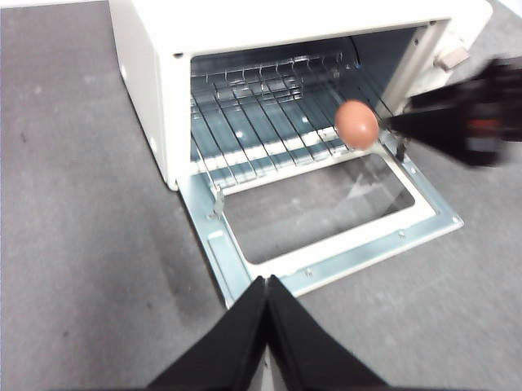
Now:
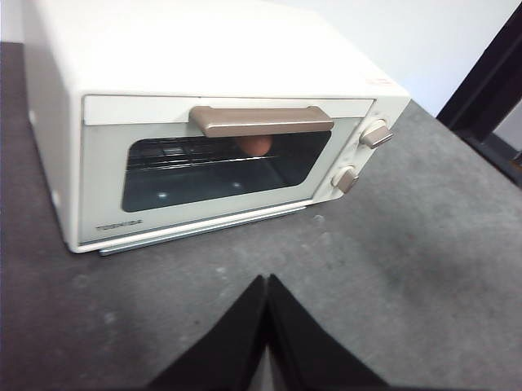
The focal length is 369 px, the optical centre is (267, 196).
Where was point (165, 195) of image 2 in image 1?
[242, 134]
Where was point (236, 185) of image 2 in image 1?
[306, 121]
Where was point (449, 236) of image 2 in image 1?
out of view
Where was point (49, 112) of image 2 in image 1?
[139, 68]
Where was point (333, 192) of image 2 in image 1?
hidden
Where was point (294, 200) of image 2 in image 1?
hidden
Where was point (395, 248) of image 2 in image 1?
[474, 175]
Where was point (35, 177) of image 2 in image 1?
[132, 126]
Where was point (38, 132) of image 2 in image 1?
[130, 86]
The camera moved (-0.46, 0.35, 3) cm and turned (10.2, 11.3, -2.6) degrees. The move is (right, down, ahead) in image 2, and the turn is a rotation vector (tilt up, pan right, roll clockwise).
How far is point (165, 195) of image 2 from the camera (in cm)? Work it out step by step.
Same point in image 1: (242, 134)
Lens distortion: small
With the camera's turn undone = (242, 134) rotated by (-10.2, -11.3, 2.6) degrees = (169, 197)
Parallax in x = 169 − 165 = 4 px, too small to triangulate
Depth by eye ≈ 35.1 cm
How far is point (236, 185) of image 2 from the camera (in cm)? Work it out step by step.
Same point in image 1: (306, 121)
Lens distortion: small
With the camera's turn undone = (306, 121) rotated by (-10.2, -11.3, 2.6) degrees = (235, 188)
Parallax in y = 188 − 185 = 3 px, too small to triangulate
Depth by eye ≈ 40.2 cm
